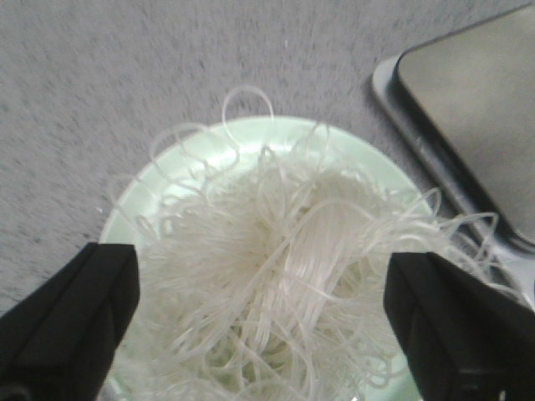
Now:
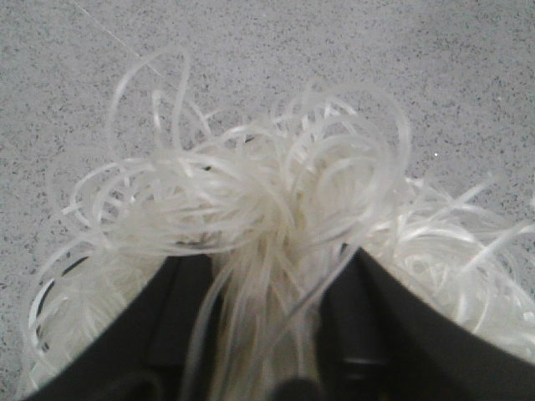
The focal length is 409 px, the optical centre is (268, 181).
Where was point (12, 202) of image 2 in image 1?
[338, 19]
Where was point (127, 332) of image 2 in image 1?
on the gripper
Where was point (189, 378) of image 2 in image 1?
on the gripper
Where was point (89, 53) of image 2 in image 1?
out of view
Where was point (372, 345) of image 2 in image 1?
on the gripper
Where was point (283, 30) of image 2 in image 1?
out of view
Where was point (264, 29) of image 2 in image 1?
out of view
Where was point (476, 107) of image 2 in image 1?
out of view
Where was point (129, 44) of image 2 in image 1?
out of view
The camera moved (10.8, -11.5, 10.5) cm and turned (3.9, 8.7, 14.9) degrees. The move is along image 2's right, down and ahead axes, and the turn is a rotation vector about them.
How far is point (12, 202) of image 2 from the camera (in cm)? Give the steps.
Match in image 1: (338, 19)
Lens distortion: small
Corrected for the turn = (338, 19) rotated by (-3.9, -8.7, -14.9) degrees = (236, 47)
Shift in x = 236 − 12 = 224 px
Pixels from centre = 236 − 268 = -32 px
Depth = (focal length × move right − pixels from centre × move ahead) / shift = (409 × 10.8 − (-32) × 10.5) / 224 = (4417.2 − (-336)) / 224 = 4753.2 / 224 = 21.2 cm
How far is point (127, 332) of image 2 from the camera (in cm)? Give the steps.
Match in image 1: it moves with the camera, so can't triangulate
Depth by eye ≈ 7.9 cm
